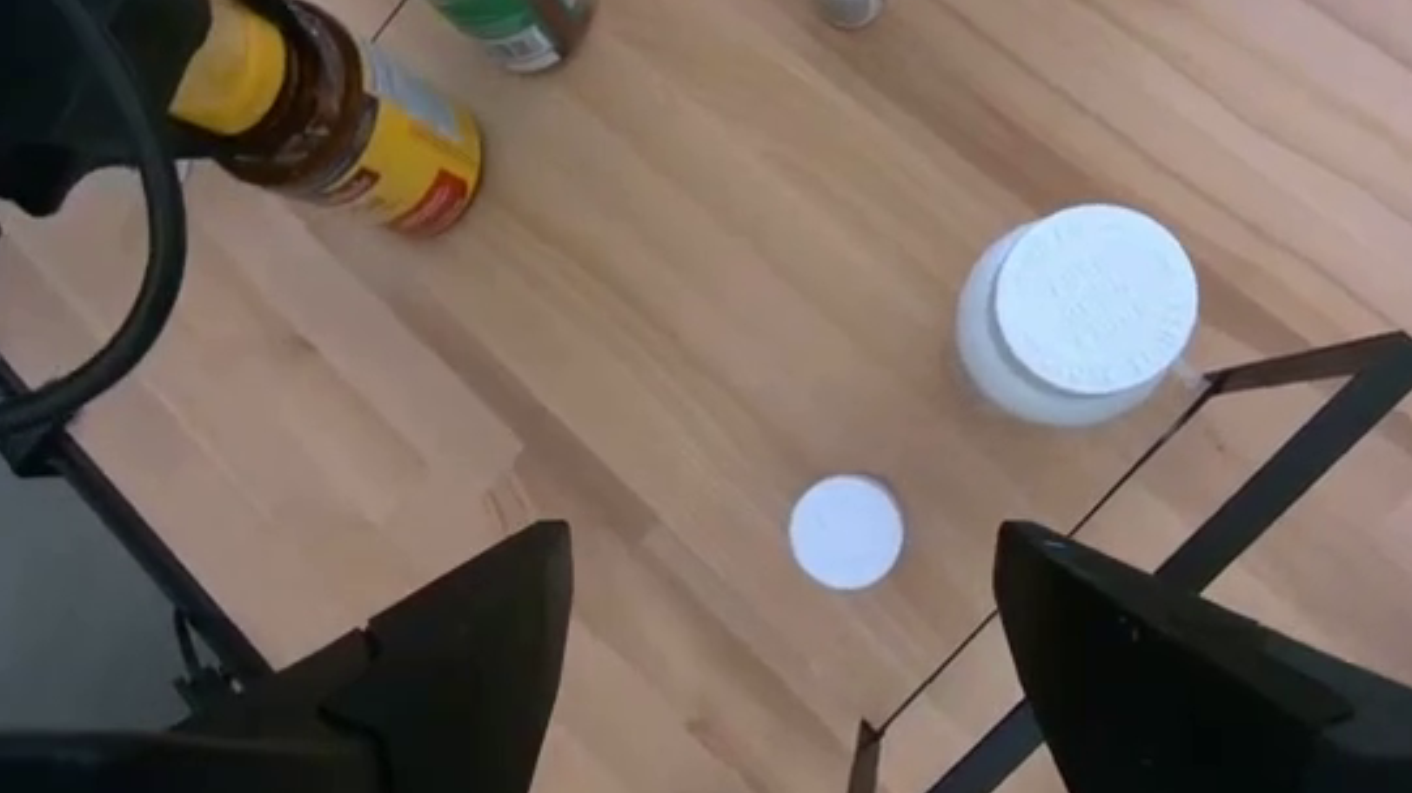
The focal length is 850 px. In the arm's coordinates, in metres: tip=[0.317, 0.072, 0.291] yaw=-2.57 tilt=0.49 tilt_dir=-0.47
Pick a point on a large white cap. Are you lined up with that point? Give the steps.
Large white cap: pixel (844, 517)
Where the gripper would land: (887, 498)
Error right in the image ≈ -0.014 m
Error up in the image ≈ -0.007 m
Image right, in the arm's axes = (cos(yaw), sin(yaw)) = (cos(-2.57), sin(-2.57)) = (-0.841, -0.541)
Image up, in the arm's axes = (-sin(yaw), cos(yaw)) = (0.541, -0.841)
Move = error right · image right + error up · image up = -0.014 · (-0.841, -0.541) + (-0.007) · (0.541, -0.841) = (0.008, 0.013) m
New position = tip + move = (0.317, 0.072) + (0.008, 0.013) = (0.325, 0.085) m
Length of the move = √(0.008² + 0.013²) = 0.015 m
Lined up (within 0.02 m)? 0.015 < 0.02, so yes
